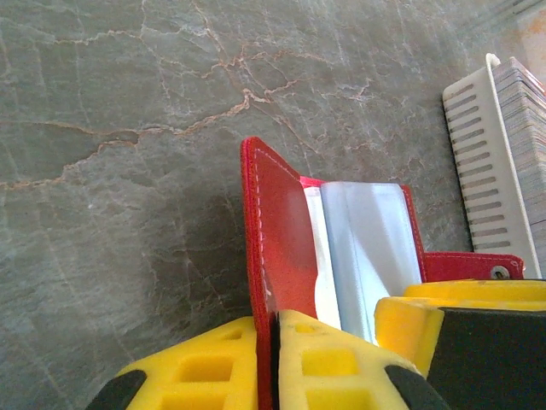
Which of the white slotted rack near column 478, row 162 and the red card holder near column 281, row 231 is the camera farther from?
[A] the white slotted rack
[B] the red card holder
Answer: A
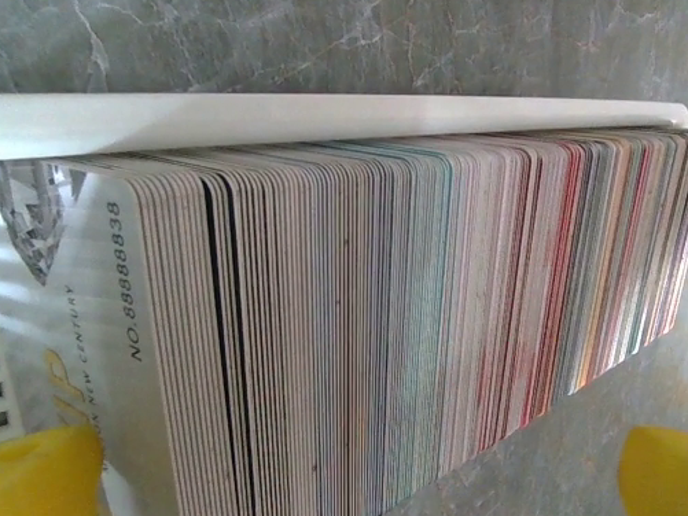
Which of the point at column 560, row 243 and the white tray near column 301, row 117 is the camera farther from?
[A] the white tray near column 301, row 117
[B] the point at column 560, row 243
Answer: B
